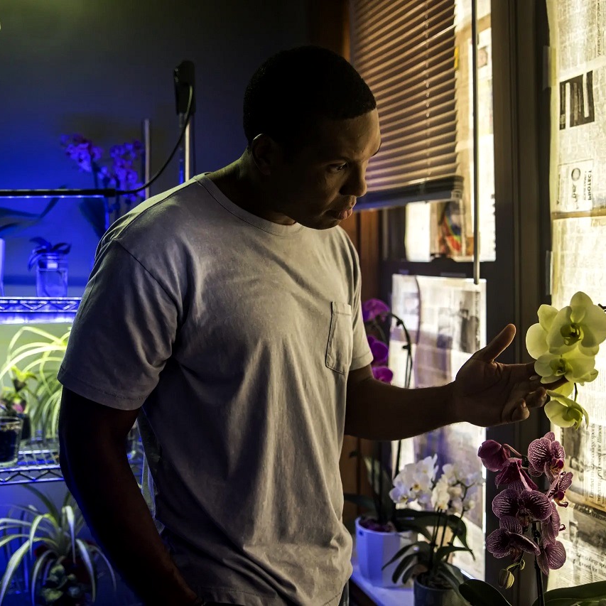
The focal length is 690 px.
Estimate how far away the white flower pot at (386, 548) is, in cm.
181.3
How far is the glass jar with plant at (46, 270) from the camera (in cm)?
205.9
